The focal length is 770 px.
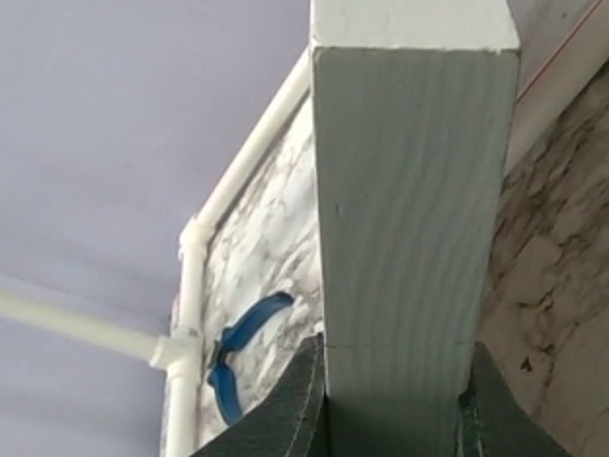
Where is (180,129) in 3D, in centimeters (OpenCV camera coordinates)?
(-13.5, -11.0, 90.1)

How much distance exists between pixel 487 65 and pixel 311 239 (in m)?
0.616

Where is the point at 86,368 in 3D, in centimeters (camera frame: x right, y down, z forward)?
(-25.6, 16.8, 96.5)

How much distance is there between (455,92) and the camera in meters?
0.074

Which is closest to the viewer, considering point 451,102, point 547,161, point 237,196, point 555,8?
point 451,102

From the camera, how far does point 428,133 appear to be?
0.256 feet

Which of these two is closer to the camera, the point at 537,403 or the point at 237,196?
the point at 537,403

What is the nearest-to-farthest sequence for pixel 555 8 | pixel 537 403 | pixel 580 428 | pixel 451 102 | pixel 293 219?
pixel 451 102 < pixel 580 428 < pixel 537 403 < pixel 555 8 < pixel 293 219

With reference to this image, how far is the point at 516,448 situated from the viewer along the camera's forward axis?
0.287 feet

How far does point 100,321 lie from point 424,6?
754 millimetres

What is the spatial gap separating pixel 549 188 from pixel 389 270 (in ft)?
1.119

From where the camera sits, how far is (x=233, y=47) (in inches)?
33.00

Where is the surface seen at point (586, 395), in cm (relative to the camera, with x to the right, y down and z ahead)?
(12.8, 7.6, 33.0)

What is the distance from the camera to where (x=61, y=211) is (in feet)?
3.184

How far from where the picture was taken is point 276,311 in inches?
27.33

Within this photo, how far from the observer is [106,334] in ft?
2.603

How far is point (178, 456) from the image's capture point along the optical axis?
731 mm

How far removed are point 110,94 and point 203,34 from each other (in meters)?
0.126

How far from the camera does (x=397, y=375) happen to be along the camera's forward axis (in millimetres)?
107

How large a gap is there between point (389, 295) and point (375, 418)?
0.087 feet

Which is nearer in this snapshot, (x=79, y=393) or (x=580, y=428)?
(x=580, y=428)

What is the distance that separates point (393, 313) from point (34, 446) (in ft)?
2.768

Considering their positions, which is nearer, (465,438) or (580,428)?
(465,438)
